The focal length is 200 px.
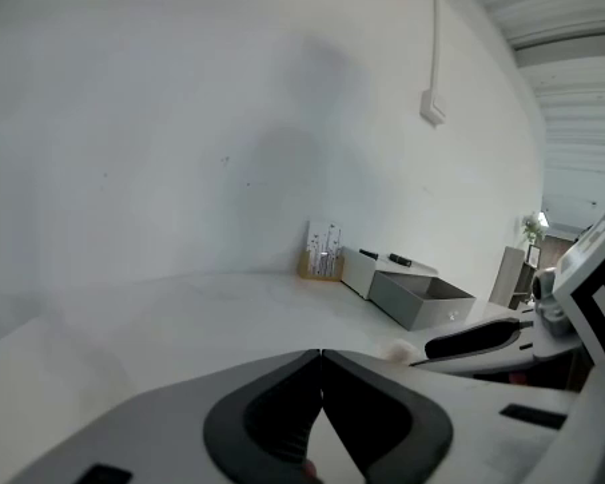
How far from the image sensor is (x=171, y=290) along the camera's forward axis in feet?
0.89

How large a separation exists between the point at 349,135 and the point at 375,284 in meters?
0.36

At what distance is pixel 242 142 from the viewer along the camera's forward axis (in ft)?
1.28

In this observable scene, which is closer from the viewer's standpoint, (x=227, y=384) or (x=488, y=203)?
(x=227, y=384)

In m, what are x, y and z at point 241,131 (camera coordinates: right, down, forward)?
(-0.128, -0.226, 0.385)

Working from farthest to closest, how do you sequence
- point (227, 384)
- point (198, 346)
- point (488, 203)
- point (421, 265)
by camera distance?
point (488, 203), point (421, 265), point (198, 346), point (227, 384)

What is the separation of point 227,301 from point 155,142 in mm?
336

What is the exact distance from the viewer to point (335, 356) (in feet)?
0.32

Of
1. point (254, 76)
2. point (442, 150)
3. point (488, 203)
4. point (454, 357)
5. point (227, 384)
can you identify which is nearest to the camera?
point (227, 384)

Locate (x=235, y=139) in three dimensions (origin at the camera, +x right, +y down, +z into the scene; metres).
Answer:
(-0.138, -0.208, 0.385)

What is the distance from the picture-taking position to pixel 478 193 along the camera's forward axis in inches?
27.18

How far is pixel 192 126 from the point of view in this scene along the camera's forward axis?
0.35 metres

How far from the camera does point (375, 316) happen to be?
0.33 metres

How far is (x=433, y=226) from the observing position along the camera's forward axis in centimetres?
61.8

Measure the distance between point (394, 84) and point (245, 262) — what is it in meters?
0.63

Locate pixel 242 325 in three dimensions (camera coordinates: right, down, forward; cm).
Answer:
(-7.6, 10.2, 23.5)

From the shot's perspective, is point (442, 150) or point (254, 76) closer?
point (254, 76)

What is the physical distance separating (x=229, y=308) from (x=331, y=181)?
35.6cm

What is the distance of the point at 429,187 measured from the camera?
0.58 m

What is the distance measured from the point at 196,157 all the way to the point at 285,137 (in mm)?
186

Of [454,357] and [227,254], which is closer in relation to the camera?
[454,357]

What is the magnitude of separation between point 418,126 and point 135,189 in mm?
745

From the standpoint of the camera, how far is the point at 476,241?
751mm
